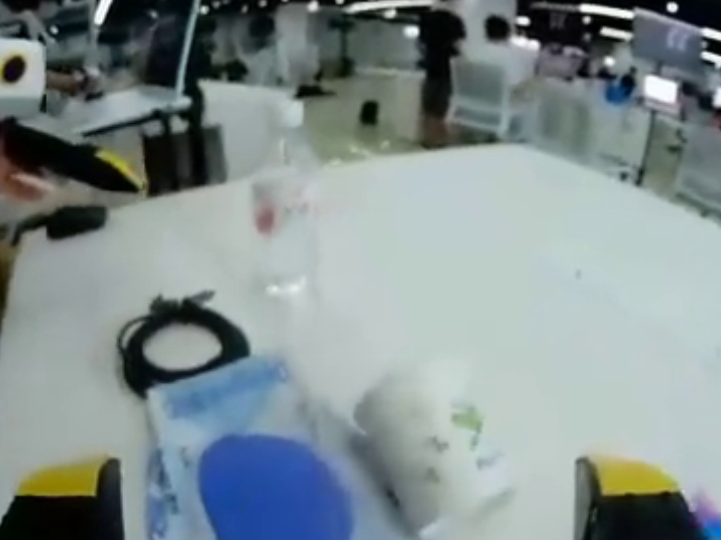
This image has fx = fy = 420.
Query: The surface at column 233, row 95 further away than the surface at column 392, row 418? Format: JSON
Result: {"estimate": true}
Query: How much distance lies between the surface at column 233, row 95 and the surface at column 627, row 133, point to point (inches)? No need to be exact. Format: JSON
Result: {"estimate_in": 119}
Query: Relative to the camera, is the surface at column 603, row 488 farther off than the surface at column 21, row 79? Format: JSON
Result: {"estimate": false}
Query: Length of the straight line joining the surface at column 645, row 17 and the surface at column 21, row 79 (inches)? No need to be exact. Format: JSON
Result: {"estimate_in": 135}
